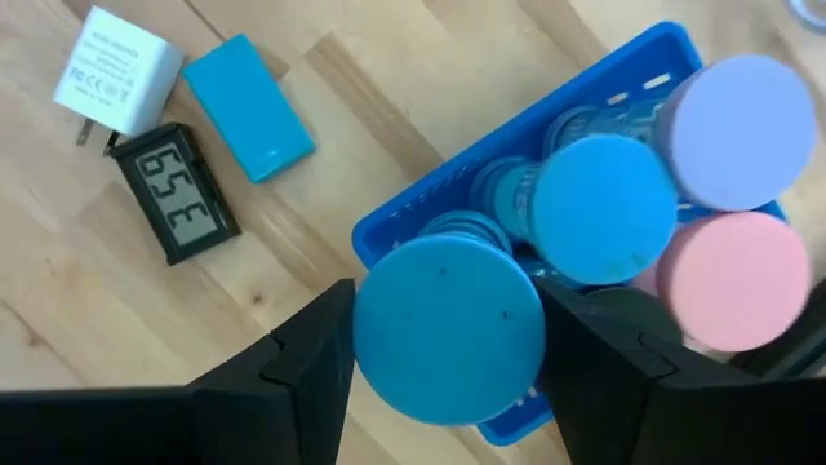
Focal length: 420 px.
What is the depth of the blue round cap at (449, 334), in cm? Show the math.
Actual span ≈ 4.4 cm
Endpoints: (449, 234), (449, 425)
Span in the image = 425 − 234 = 191 px
Distance = focal length × actual span / span in the image = 420 × 4.4 / 191 = 9.7 cm
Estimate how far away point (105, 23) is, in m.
0.186
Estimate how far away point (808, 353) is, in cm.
22.3
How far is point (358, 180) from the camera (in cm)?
22.0
